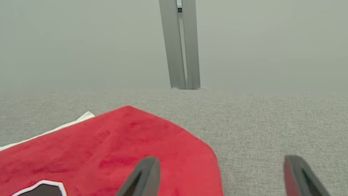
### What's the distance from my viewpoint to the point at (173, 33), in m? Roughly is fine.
0.75 m

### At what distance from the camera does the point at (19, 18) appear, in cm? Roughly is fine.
83 cm

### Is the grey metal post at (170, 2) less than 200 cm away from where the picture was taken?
Yes

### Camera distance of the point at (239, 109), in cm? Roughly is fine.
38 cm

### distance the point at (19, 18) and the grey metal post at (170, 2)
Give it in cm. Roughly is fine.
38 cm

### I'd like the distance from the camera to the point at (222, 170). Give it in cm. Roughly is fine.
27 cm

